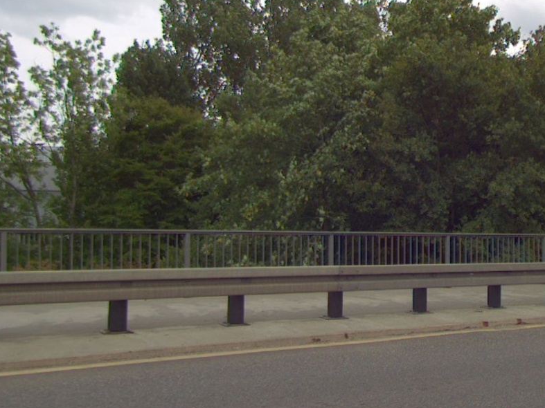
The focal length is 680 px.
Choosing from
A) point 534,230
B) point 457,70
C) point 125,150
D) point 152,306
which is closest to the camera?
point 152,306

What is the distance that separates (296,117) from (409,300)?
32.8ft

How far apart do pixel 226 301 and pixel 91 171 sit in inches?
1286

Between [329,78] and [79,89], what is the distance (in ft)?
64.6

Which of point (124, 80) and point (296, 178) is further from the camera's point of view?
point (124, 80)

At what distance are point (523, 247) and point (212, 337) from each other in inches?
415

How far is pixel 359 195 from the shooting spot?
17.2 m

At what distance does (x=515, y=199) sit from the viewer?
52.2 ft

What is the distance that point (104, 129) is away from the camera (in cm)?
3538

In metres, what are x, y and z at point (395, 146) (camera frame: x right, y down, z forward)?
(3.17, -1.40, 17.22)

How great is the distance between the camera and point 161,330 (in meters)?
7.45

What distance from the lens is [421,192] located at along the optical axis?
17397 millimetres

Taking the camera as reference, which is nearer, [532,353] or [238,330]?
[532,353]

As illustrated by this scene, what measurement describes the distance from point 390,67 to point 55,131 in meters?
24.3

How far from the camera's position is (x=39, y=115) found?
3625cm

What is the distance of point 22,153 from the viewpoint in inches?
1447

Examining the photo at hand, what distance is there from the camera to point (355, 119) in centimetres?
1945

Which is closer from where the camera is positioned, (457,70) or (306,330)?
(306,330)

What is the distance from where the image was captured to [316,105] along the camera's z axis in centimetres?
1935

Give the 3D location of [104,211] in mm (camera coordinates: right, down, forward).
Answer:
(-8843, 410, 38099)

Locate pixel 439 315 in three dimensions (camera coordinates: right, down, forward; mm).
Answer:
(2164, 1396, 8620)

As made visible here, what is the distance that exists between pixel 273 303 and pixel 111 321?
2.64 meters

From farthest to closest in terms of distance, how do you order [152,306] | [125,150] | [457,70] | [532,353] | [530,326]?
[125,150], [457,70], [152,306], [530,326], [532,353]
